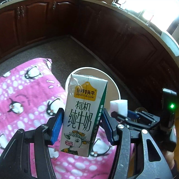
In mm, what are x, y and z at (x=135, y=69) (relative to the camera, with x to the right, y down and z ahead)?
(528, -227, 845)

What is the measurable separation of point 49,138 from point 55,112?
0.14m

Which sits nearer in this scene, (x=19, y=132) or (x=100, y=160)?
(x=19, y=132)

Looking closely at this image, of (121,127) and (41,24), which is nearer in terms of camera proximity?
(121,127)

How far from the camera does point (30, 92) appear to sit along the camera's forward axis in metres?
0.19

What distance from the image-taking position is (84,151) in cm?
9.8

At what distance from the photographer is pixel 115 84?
1.434ft

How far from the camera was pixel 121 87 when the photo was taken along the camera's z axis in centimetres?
108.7

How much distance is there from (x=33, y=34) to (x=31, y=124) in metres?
1.18

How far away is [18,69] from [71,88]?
0.796 feet

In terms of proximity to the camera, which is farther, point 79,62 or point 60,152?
point 79,62

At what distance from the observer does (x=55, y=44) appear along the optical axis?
111.2cm

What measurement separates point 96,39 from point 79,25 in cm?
37.7

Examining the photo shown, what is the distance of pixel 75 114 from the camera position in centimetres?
10.0

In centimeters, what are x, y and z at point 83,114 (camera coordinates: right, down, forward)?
(-0.7, 3.0, 10.0)

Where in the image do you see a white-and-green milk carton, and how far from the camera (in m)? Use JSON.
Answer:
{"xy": [83, 115], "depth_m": 0.100}

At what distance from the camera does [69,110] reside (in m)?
0.10

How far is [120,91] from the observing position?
105.2 cm
